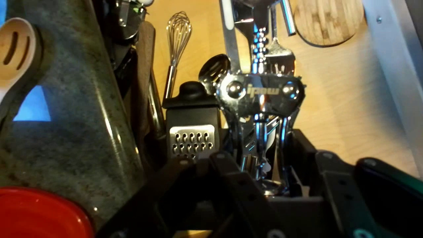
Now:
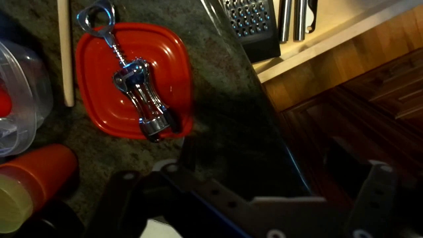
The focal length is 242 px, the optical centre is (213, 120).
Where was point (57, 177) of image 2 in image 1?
out of view
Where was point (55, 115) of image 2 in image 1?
out of view
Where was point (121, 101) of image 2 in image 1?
out of view
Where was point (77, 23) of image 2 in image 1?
out of view
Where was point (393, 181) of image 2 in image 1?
on the gripper
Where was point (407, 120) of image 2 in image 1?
out of view
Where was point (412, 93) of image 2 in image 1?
out of view
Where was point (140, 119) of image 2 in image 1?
out of view
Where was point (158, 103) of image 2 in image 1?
out of view
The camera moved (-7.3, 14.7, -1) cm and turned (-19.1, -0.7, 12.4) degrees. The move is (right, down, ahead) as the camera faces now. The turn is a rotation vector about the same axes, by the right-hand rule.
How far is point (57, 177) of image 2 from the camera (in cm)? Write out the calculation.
In image 1: out of view, so can't triangulate
Depth ≈ 34.8 cm
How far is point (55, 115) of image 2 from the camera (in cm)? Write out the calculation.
In image 1: out of view, so can't triangulate
Depth ≈ 37.4 cm
